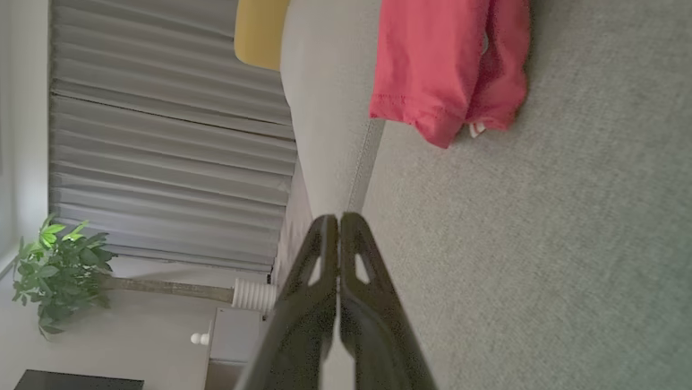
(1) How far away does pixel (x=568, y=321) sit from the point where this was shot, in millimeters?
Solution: 155 mm.
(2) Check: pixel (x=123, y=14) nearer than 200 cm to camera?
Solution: no
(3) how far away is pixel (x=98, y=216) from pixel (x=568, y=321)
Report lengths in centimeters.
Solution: Just about 427.3 cm.
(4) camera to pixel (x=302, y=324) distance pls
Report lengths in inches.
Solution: Its depth is about 2.8 in.
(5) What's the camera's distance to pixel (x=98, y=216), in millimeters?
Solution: Depth: 3789 mm.
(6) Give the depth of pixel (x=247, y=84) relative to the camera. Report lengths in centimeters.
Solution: It's 354.6 cm away.
